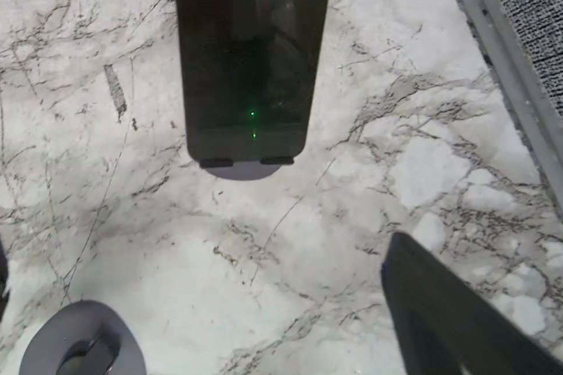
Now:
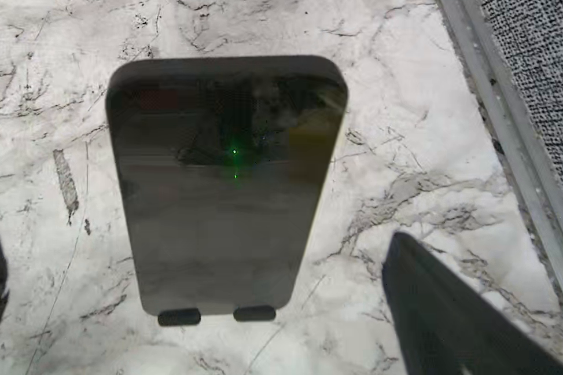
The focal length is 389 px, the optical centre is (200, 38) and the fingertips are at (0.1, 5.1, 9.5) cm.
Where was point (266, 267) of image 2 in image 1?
[283, 121]
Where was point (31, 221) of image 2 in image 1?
[88, 121]
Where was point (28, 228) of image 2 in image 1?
[85, 126]
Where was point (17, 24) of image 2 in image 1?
out of view
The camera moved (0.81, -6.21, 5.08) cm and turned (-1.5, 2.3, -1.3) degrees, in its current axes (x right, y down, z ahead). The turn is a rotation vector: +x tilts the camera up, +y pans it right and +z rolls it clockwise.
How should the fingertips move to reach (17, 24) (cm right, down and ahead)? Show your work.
Match in image 1: out of view, so can't triangulate
Depth ≈ 29.8 cm
Right of the camera = (x - centre x) * depth / focal length = (17 - 200) * 29.8 / 389 = -14.0 cm
Down from the camera = (y - centre y) * depth / focal length = (24 - 38) * 29.8 / 389 = -1.1 cm
From the fingertips = (right, down, depth) - fingertips = (-14.0, -1.1, 29.8) - (0.1, 5.1, 9.5) = (-14.1, -6.2, 20.3) cm
Is that point where the fingertips would close? no
